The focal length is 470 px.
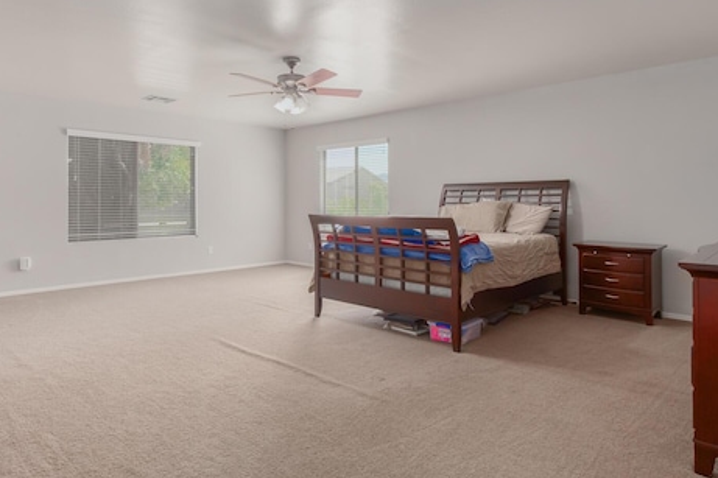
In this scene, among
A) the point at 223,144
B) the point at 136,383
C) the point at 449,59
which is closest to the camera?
the point at 136,383

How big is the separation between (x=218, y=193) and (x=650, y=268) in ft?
19.9

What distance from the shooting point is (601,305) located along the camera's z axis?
4.82 meters

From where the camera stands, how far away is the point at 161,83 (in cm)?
517

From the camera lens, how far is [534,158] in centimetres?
574

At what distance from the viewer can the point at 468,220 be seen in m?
5.74

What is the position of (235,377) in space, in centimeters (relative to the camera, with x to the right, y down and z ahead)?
(-82, 91, 315)

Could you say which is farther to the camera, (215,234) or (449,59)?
(215,234)

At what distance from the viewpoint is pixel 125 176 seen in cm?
667

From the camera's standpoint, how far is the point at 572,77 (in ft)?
17.0

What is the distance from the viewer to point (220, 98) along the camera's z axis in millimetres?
5960

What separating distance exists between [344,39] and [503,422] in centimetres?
302

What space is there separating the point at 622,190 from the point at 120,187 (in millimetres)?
6404

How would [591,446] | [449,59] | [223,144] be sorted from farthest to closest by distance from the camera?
[223,144], [449,59], [591,446]

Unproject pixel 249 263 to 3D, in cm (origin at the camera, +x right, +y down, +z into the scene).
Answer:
(-194, 43, 832)

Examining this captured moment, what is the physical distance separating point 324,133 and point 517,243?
452cm

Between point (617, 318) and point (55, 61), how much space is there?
5981 millimetres

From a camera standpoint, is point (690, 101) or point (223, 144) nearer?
point (690, 101)

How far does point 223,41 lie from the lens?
3808 mm

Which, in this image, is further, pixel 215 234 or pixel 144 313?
pixel 215 234

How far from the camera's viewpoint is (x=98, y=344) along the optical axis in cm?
382

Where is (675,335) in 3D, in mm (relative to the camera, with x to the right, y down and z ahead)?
(2703, 817, 4243)

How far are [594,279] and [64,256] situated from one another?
20.8 ft
